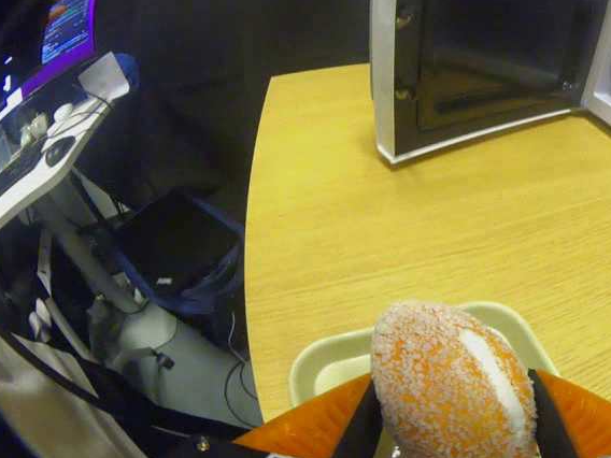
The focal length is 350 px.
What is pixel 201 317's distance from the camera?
82.1 cm

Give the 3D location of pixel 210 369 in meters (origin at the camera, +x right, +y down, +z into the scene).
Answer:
(-0.392, 0.543, 1.137)

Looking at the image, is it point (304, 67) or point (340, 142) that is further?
point (304, 67)

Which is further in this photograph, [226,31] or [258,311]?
[226,31]

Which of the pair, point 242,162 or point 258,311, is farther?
point 242,162

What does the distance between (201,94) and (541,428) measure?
1.260 metres

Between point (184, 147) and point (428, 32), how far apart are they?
109.4cm

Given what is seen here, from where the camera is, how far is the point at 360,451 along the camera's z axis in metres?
0.091

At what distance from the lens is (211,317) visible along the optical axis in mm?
826

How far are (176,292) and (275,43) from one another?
3.052ft

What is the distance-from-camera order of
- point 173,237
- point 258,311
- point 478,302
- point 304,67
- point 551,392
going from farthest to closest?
1. point 304,67
2. point 173,237
3. point 258,311
4. point 478,302
5. point 551,392

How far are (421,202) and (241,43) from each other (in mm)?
1082

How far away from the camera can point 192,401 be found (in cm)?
106.9

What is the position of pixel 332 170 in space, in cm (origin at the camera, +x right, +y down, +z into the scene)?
(2.6, -6.6, 34.3)

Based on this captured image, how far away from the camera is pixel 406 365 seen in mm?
110

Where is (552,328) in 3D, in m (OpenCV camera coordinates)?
(0.151, 0.075, 0.168)

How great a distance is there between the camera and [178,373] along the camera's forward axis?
3.802ft

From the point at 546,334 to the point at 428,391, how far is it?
0.130 meters

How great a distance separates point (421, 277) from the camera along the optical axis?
0.743 feet

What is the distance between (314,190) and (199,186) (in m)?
1.020

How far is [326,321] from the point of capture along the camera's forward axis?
8.76 inches

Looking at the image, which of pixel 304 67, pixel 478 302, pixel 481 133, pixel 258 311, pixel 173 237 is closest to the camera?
pixel 478 302

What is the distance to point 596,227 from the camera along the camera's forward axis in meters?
0.212
